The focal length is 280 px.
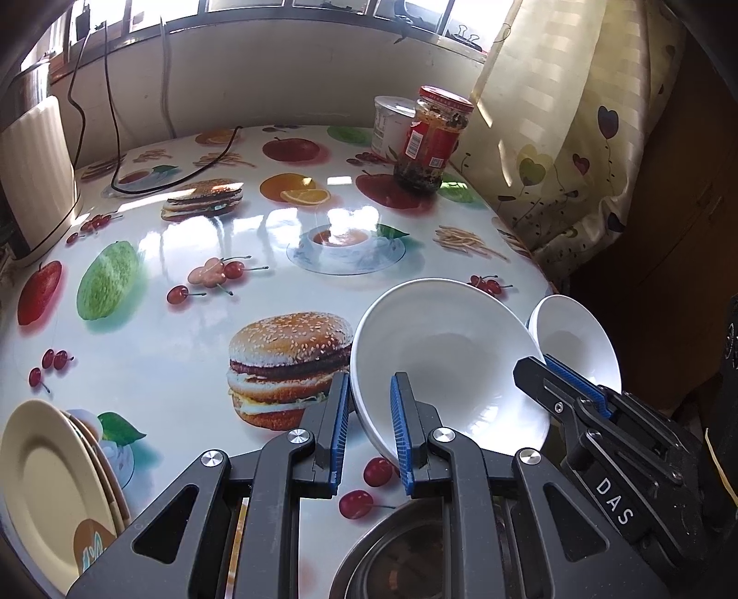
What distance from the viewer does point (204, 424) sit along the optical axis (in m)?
0.143

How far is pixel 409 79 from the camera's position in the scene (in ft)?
1.299

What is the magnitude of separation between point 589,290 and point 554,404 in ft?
2.686

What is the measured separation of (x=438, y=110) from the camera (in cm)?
24.4

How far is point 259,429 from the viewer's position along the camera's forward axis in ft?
0.495

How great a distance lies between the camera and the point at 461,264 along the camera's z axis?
0.274 meters

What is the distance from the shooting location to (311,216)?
0.267 m

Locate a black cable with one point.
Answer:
[187,178]

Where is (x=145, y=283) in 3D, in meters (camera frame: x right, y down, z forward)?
(-0.185, -0.021, 0.183)

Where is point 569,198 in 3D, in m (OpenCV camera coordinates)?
(0.408, -0.221, 0.428)

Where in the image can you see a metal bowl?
(415, 553)

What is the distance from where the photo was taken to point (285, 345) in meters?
0.187

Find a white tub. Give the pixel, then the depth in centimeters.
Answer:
(390, 125), 32.4 centimeters

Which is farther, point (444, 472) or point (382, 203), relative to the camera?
point (382, 203)

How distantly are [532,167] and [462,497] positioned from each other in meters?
0.508

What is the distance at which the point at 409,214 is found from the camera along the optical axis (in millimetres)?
304

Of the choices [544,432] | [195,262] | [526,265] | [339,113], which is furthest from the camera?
[339,113]

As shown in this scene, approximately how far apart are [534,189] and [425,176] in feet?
0.820

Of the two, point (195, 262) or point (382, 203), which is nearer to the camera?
point (195, 262)

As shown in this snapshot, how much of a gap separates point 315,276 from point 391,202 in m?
0.148
